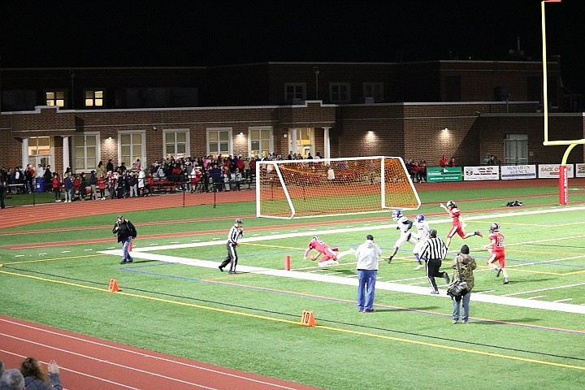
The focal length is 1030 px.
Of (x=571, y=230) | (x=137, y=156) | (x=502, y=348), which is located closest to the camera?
(x=502, y=348)

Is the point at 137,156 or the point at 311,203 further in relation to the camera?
the point at 137,156

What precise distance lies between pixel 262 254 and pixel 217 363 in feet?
46.7

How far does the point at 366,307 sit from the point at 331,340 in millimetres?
2922

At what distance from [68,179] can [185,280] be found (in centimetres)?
2562

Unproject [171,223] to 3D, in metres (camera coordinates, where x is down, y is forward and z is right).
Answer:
(1.18, 42.12, -4.94)

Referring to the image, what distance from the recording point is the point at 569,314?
2062 cm

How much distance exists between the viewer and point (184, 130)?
63188 millimetres

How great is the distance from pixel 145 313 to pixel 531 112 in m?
51.1

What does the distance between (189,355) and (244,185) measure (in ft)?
135

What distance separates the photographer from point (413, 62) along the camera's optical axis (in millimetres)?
74062

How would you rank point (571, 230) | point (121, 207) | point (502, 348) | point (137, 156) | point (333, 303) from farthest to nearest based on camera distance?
point (137, 156), point (121, 207), point (571, 230), point (333, 303), point (502, 348)

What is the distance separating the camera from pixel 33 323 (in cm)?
2077

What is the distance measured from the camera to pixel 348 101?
7300cm

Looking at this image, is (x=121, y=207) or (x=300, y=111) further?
(x=300, y=111)

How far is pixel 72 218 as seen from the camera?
149 ft

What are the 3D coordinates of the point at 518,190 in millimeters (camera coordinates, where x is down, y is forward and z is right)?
(-245, 56344, 12385)

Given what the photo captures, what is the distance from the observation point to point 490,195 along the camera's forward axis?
176 feet

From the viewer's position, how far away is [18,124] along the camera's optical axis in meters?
57.0

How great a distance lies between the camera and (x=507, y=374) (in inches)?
620

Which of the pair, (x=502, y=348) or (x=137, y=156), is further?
(x=137, y=156)

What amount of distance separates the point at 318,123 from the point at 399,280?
41.9 metres

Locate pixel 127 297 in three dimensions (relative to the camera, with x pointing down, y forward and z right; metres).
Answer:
(2.38, 23.84, -3.81)
